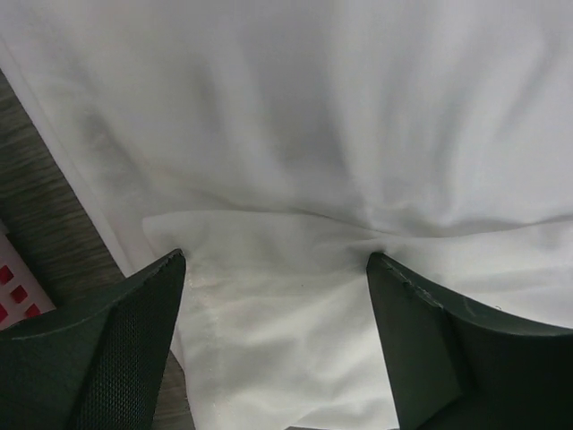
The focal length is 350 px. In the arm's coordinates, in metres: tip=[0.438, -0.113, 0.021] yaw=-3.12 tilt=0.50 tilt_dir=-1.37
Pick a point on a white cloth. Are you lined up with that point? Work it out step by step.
White cloth: at (283, 141)
Spot straight below the gripper: (279, 258)
Error right in the picture ~ 0.001 m
Error up in the picture ~ 0.049 m
Picture right, in the arm's axes = (cos(yaw), sin(yaw)) = (cos(-3.12), sin(-3.12)) = (-1.000, -0.022)
Picture up, in the arm's axes = (-sin(yaw), cos(yaw)) = (0.022, -1.000)
Move = error right * picture right + error up * picture up = 0.001 * (-1.000, -0.022) + 0.049 * (0.022, -1.000) = (0.000, -0.049) m
New position = tip + move = (0.438, -0.113) + (0.000, -0.049) = (0.438, -0.162) m
Distance to move = sqrt(0.000**2 + (-0.049)**2) = 0.049 m
Lined up (within 0.02 m)? 0.049 >= 0.02, so no
